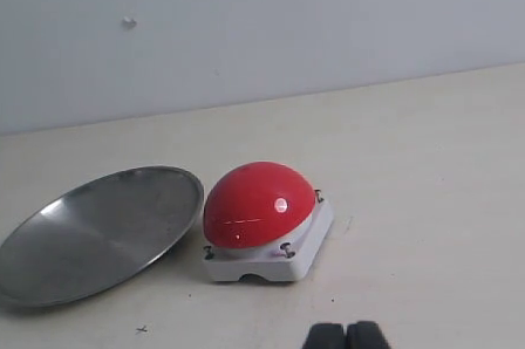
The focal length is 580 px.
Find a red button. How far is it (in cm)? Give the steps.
Location: (264, 198)
Edges: (205, 204), (314, 204)
Size in the image = 314 - 205 = 109 px
Physical size ≈ 8.6 cm
Depth = focal length * physical size / size in the image = 580 * 8.6 / 109 = 45.8 cm
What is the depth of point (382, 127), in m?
0.62
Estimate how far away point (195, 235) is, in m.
0.54
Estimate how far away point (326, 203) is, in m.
0.49
